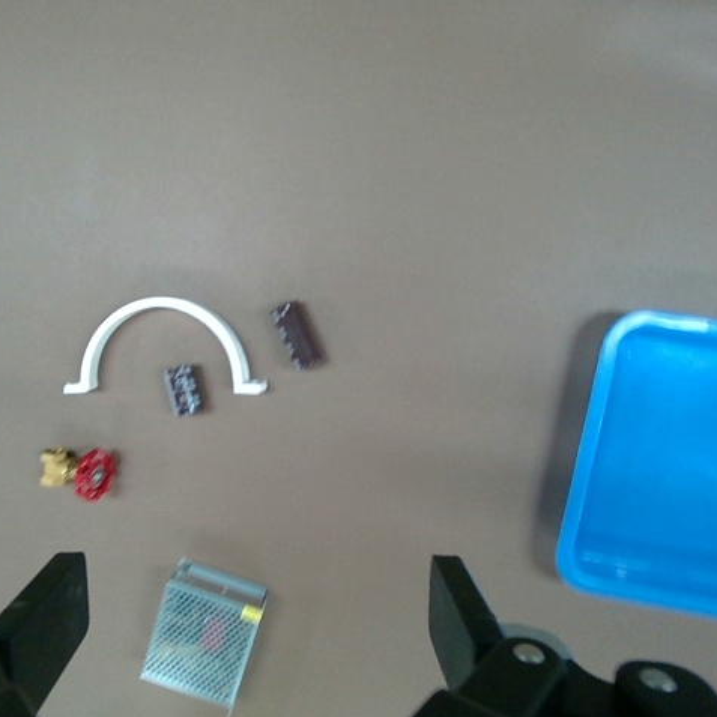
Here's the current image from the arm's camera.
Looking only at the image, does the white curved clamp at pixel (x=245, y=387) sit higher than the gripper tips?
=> yes
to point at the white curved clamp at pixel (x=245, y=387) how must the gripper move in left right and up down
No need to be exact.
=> 4 cm to the left, then 1 cm up
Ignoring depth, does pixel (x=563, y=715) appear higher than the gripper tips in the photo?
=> no
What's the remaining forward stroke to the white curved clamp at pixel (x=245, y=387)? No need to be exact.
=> approx. 39 cm
